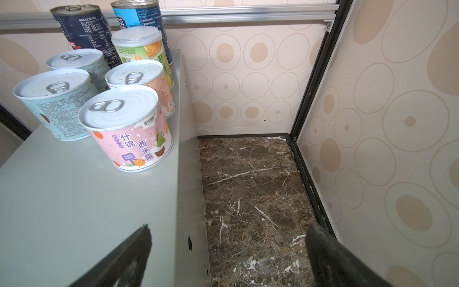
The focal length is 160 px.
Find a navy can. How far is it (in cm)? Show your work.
Position in the image: (82, 21)
Edges: (71, 45), (107, 23)
Size in the image = √((107 − 71)² + (45 − 23)²) = 42 px
Physical size ≈ 7.4 cm
Depth = focal length × physical size ÷ size in the image = 160 × 7.4 ÷ 42 = 28.2 cm
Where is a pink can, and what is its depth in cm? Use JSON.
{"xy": [122, 117], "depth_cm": 15.5}
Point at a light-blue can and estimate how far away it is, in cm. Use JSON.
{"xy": [55, 93], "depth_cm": 18.9}
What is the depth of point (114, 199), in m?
0.163
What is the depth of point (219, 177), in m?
0.584
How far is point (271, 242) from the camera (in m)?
0.448
